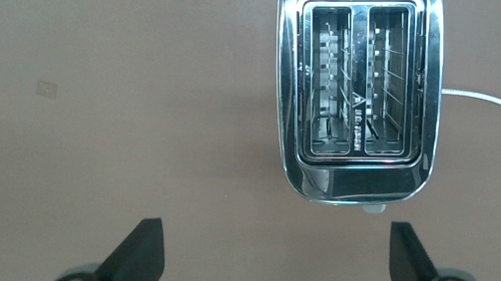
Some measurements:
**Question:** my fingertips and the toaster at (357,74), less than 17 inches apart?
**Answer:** yes

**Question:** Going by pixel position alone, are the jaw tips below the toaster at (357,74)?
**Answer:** yes

